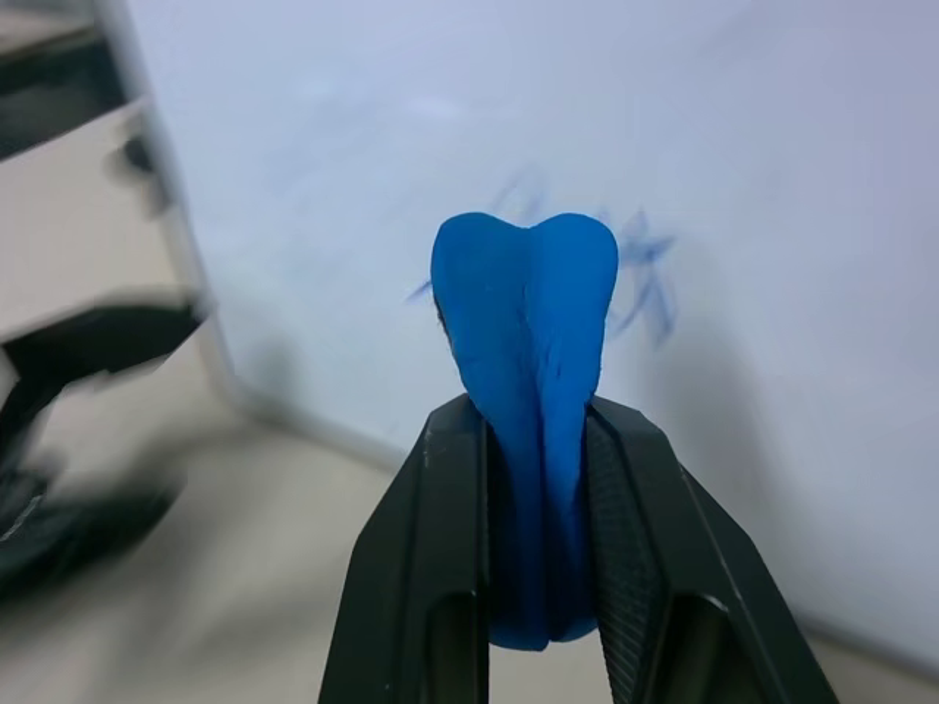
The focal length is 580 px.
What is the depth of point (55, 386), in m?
0.207
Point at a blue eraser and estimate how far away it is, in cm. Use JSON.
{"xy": [525, 365], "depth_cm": 8.5}
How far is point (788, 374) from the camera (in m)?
0.141
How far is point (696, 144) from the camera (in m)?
0.124
